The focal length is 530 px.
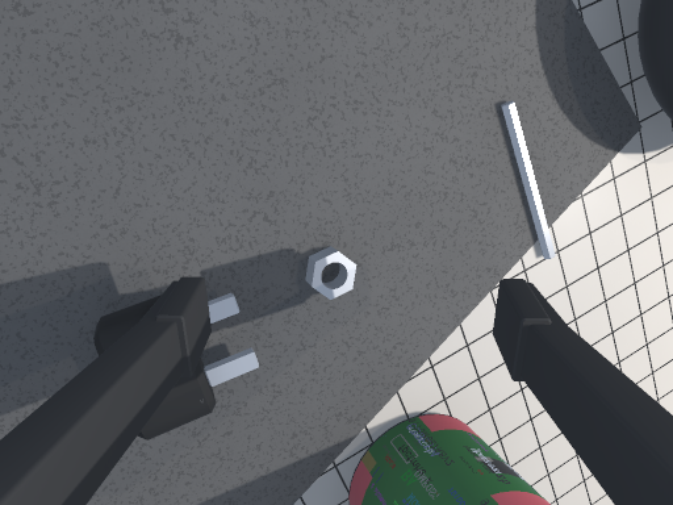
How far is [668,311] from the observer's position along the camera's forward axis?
0.889 ft

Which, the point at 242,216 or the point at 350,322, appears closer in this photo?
the point at 242,216

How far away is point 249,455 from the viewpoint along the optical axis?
20.9 cm

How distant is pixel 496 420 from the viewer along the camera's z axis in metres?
0.249

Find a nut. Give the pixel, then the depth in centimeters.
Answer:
(339,280), 20.0 centimeters

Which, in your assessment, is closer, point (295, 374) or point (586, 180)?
point (295, 374)

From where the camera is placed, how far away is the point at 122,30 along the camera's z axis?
161 millimetres

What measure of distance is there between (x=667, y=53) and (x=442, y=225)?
9.8cm

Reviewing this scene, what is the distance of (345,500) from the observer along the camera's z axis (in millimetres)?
230

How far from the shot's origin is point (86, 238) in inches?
6.72

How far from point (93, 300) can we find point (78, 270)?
1.1 centimetres

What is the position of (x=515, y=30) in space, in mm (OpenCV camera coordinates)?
(69, -85, 205)

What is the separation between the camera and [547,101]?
21.7 centimetres

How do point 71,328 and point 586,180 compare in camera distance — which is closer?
point 71,328

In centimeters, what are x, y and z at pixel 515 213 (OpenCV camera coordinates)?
(7.6, -1.6, 22.5)

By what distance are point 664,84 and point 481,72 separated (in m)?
0.065

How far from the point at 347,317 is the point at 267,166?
0.220 ft

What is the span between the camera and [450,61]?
19.8 cm
